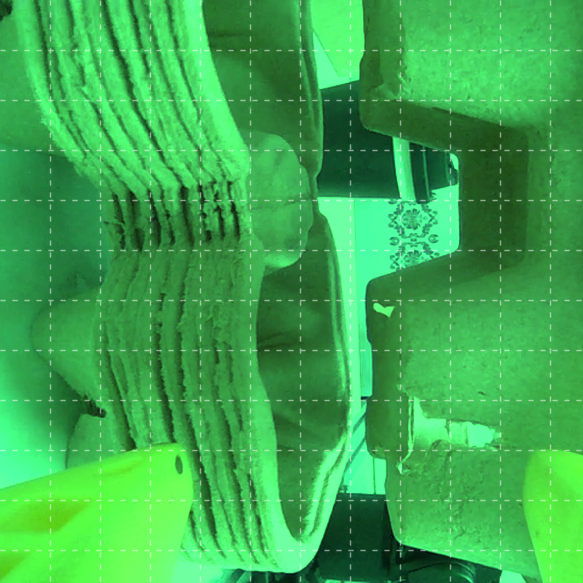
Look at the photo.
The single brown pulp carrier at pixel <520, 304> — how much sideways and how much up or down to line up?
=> right by 1.3 inches, up by 1.1 inches
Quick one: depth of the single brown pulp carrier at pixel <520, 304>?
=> 3.8 inches
